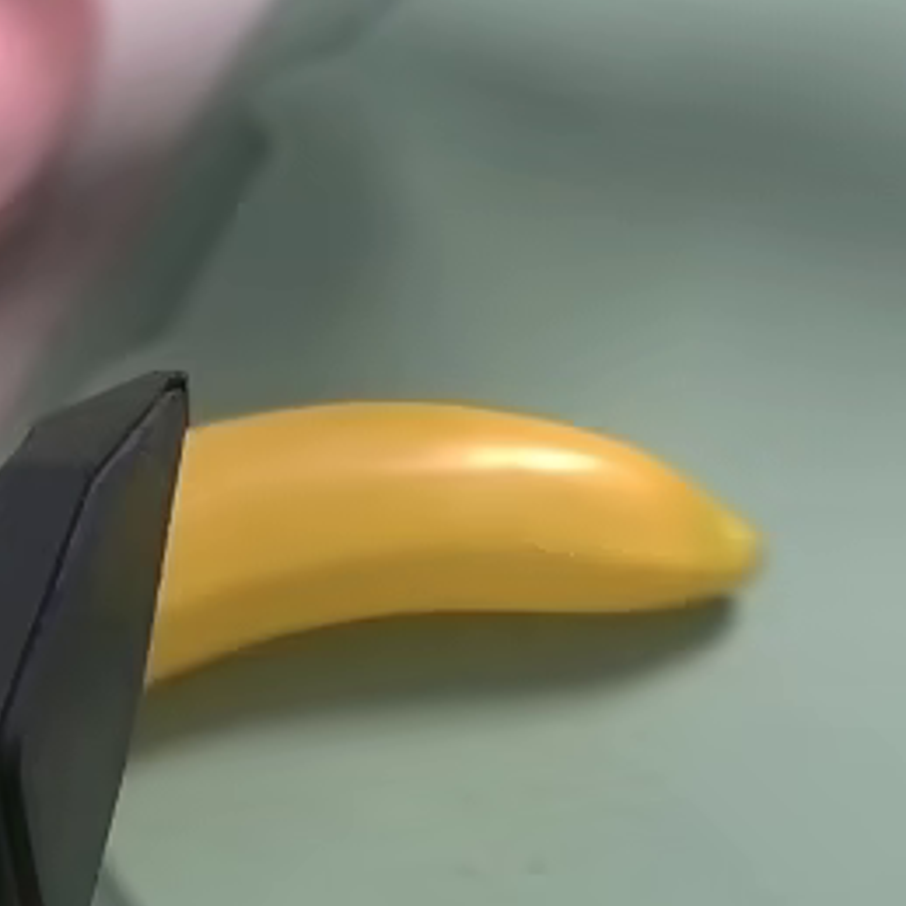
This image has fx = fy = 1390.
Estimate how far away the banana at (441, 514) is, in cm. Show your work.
Real size ≈ 3.4 cm
Edge pixels: (426, 402), (456, 614)
Size in the image = √((456 − 426)² + (614 − 402)²) = 214 px
Depth = focal length × real size ÷ size in the image = 1390 × 3.4 ÷ 214 = 22.1 cm
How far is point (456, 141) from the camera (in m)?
0.32
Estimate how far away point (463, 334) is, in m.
0.28
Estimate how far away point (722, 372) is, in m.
0.27
